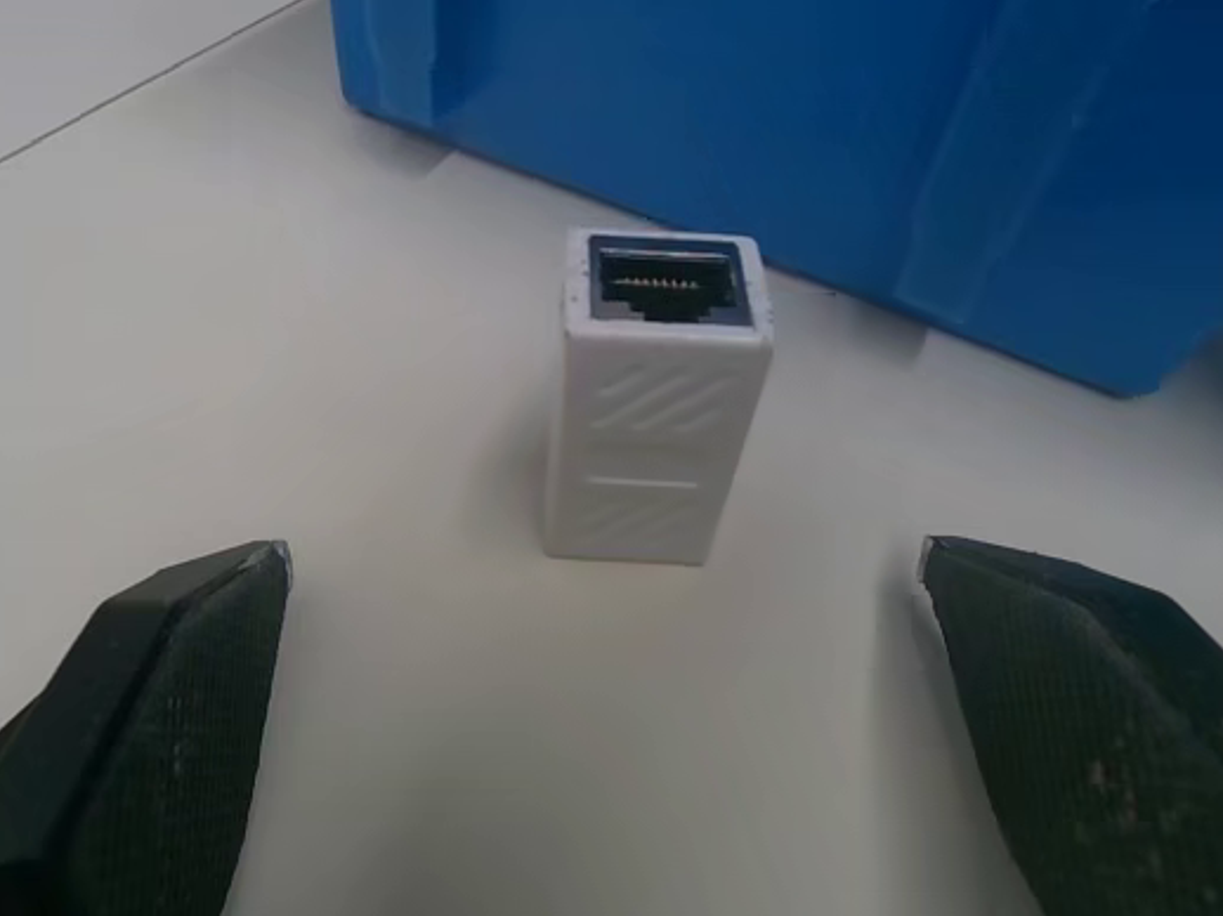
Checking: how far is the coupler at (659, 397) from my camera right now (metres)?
Roughly 0.093 m.

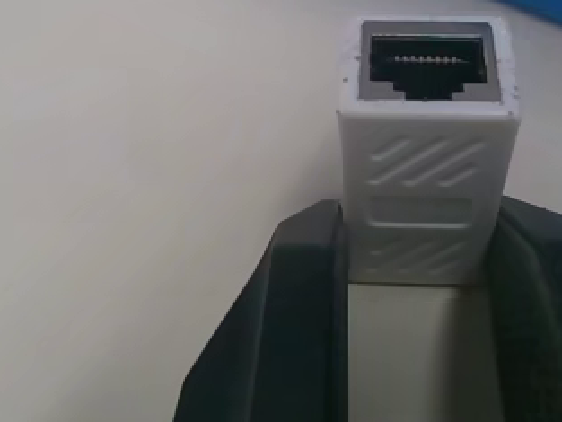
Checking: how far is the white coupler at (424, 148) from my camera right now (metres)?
Roughly 0.081 m.

